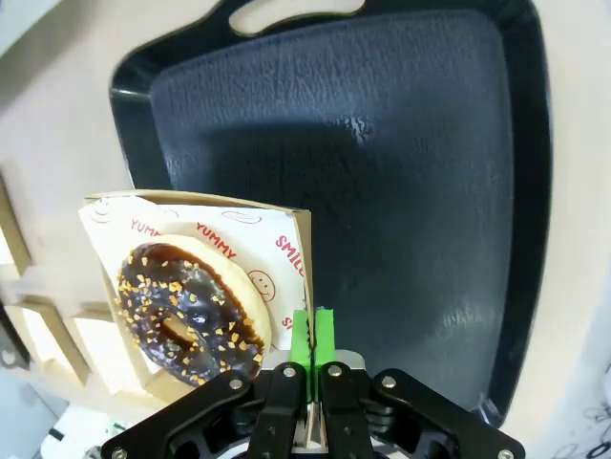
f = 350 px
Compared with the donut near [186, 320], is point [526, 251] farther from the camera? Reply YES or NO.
YES
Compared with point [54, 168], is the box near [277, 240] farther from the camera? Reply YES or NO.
NO
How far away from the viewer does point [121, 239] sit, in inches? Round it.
~6 inches
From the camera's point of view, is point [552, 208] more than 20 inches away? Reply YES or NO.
NO
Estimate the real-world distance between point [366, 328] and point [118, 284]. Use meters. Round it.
~0.19 meters
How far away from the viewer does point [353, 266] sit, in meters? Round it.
~0.25 meters
